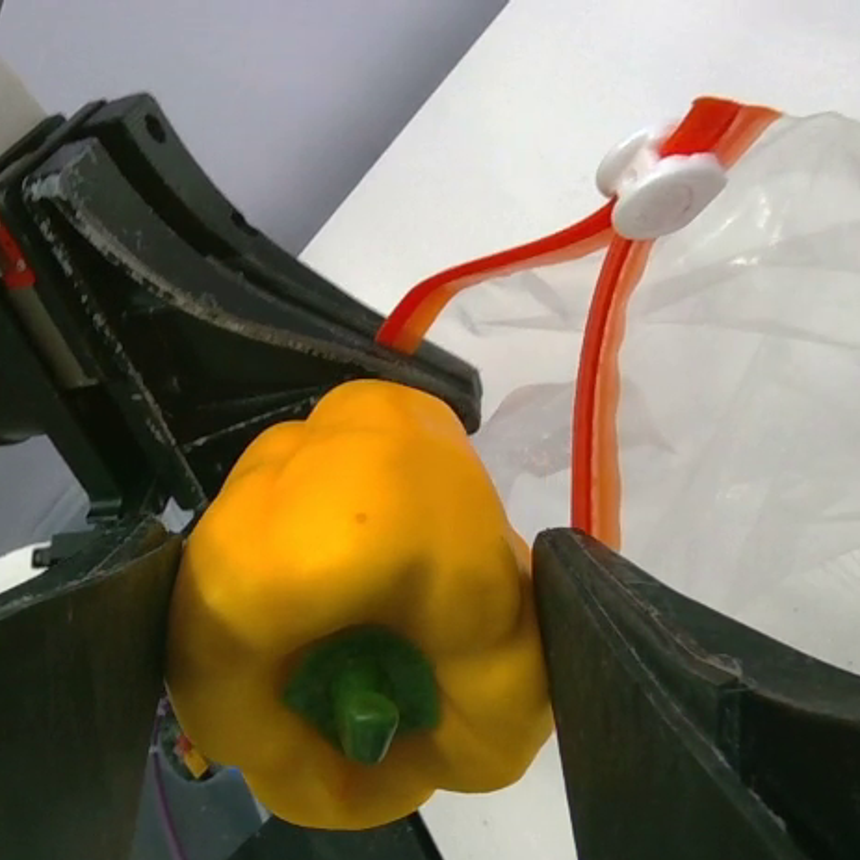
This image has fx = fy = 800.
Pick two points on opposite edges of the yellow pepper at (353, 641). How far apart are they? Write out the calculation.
Actual span ≈ 7.1 cm
Edge pixels: (287, 422), (406, 813)
Span in the image = √((406 - 287)² + (813 - 422)²) = 409 px
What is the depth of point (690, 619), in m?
0.096
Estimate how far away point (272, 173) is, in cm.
62.8
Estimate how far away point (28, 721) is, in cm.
7.9
